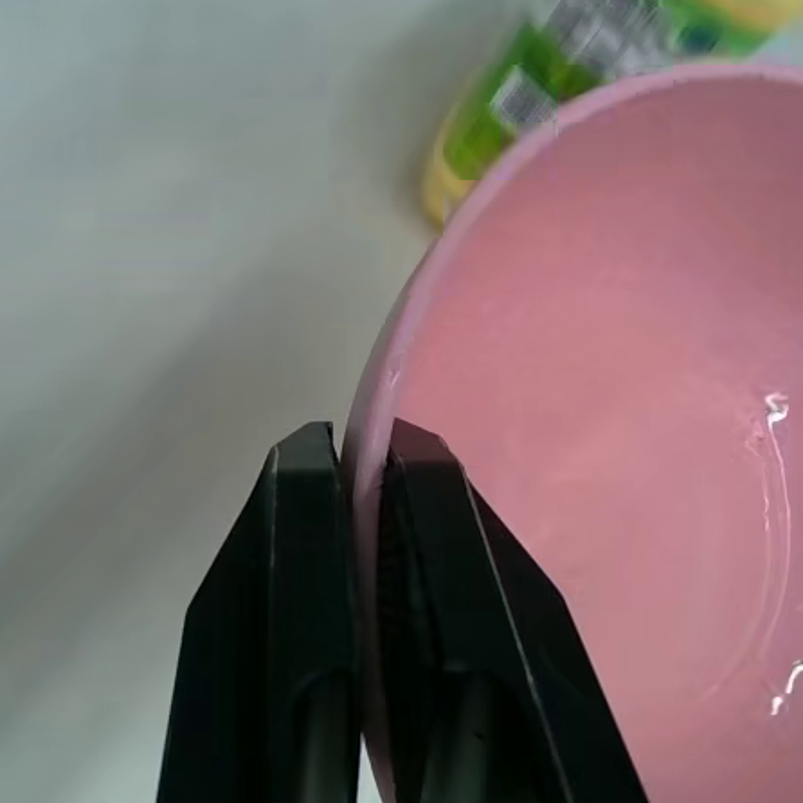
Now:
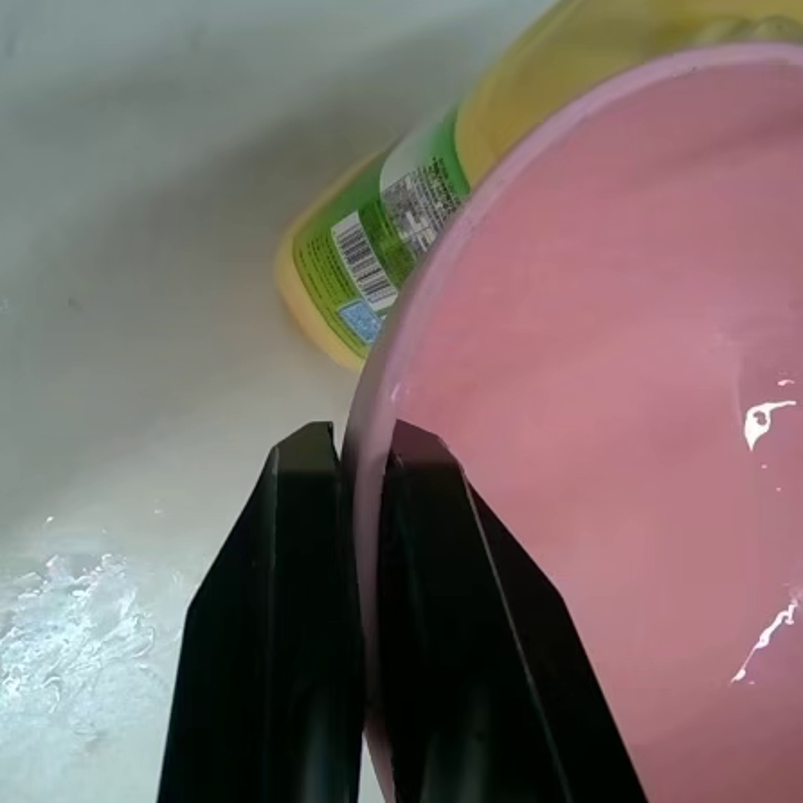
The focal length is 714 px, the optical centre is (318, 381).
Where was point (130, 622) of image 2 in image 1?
hidden
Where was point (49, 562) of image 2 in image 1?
hidden
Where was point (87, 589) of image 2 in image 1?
hidden
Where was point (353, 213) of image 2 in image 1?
[519, 69]
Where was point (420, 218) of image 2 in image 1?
[598, 22]
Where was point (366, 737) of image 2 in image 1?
on the gripper
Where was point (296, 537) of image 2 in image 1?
on the gripper
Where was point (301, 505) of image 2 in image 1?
on the gripper
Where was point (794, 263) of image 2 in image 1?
out of view
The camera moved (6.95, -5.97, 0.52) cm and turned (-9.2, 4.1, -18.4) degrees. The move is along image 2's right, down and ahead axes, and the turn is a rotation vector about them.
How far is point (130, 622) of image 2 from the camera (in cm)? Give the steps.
In image 1: hidden, so can't triangulate
Depth by eye ≈ 22.4 cm
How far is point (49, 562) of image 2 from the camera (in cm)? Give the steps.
In image 1: hidden, so can't triangulate
Depth by eye ≈ 21.5 cm
